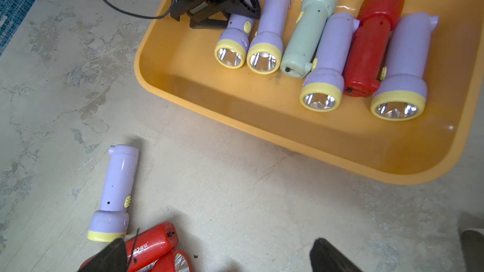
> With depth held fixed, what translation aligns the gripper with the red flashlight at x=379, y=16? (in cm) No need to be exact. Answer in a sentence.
You'd go 20 cm to the right and 11 cm up.
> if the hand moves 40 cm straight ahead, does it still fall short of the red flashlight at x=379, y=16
No
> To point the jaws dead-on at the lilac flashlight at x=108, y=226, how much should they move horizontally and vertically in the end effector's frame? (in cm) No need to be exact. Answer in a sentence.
The in-plane displacement from the gripper axis to the lilac flashlight at x=108, y=226 amounts to 14 cm to the left and 11 cm down.
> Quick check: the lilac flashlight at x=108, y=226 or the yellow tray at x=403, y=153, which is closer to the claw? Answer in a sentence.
It's the lilac flashlight that's closer.
